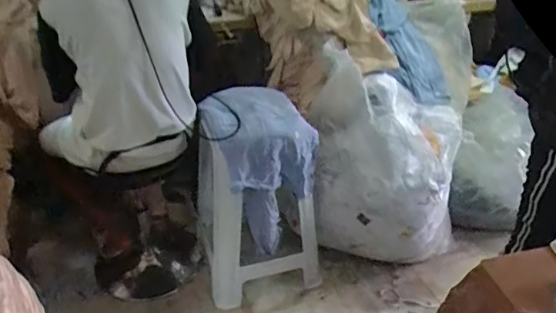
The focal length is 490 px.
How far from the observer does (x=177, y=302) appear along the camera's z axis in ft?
5.54

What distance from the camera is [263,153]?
1.42 m

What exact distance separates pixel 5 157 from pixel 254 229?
0.79 meters

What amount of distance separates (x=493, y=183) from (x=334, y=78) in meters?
0.76

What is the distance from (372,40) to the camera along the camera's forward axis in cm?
174.9

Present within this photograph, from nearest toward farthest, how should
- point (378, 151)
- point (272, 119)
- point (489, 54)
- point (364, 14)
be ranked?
point (272, 119) → point (378, 151) → point (364, 14) → point (489, 54)

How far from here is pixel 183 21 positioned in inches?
51.27

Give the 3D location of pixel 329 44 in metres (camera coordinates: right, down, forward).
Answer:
(0.183, -0.394, 1.713)

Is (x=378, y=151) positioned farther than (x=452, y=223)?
No

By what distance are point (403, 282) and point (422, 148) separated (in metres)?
0.49

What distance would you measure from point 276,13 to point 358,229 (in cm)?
85.4

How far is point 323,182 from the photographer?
1750 mm

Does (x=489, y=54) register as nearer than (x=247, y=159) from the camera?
No

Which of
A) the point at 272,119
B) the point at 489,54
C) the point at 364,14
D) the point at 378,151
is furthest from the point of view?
the point at 489,54

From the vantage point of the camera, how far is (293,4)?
5.803ft

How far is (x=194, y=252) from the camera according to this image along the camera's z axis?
1956 millimetres

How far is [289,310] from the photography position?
1663 mm

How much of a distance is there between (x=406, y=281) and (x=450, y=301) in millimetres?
1136

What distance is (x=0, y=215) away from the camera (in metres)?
1.54

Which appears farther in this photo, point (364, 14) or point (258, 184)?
point (364, 14)

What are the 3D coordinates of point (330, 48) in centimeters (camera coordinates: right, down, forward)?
(18.6, -37.9, 172.3)

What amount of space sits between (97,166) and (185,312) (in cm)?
58.7

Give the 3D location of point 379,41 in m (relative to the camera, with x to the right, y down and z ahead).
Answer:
(0.363, -0.412, 1.747)
